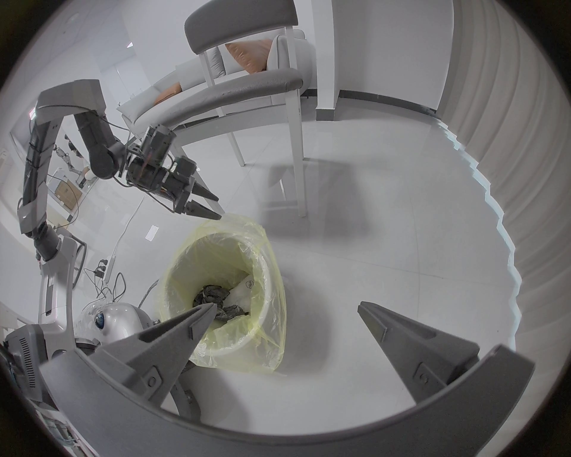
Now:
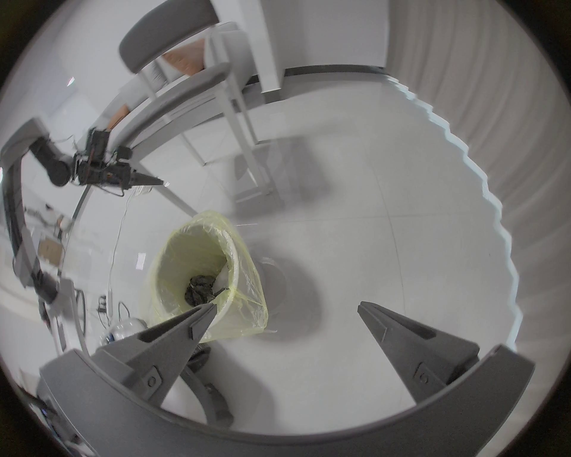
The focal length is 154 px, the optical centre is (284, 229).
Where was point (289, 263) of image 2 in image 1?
[309, 295]
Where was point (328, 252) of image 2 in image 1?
[352, 295]
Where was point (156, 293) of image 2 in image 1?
[165, 296]
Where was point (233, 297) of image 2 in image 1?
[253, 334]
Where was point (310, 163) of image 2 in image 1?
[353, 195]
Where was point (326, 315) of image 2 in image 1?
[332, 359]
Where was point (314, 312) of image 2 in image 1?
[321, 353]
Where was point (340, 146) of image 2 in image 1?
[386, 185]
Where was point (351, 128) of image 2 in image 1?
[399, 169]
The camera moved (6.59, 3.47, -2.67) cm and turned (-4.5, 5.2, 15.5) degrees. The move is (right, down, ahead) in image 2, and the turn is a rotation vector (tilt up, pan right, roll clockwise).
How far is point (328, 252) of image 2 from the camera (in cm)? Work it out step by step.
In image 1: (352, 295)
Lens distortion: too large to triangulate
Estimated depth ≈ 47.1 cm
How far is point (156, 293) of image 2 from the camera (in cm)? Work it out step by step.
In image 1: (165, 296)
Lens distortion: too large to triangulate
Estimated depth ≈ 26.1 cm
